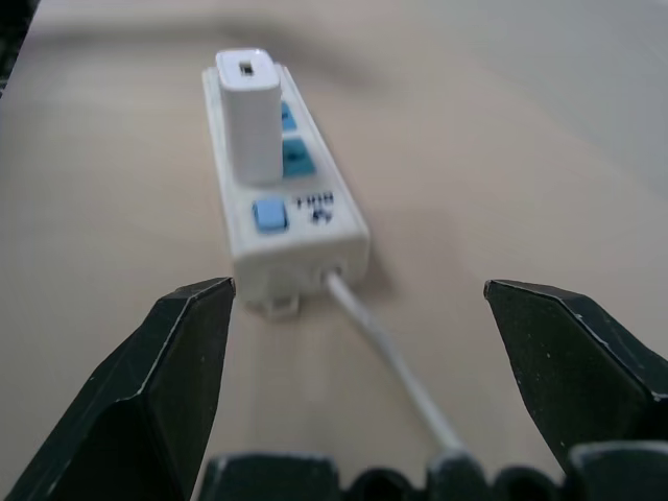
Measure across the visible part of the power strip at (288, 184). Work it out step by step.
Real size: about 5.8 cm
Edges: (221, 195), (342, 176)
Size in pixels = sqrt((342 - 221)^2 + (195 - 176)^2) = 122 px
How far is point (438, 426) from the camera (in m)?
0.141
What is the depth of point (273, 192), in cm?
18.9
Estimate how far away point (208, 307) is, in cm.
8.3
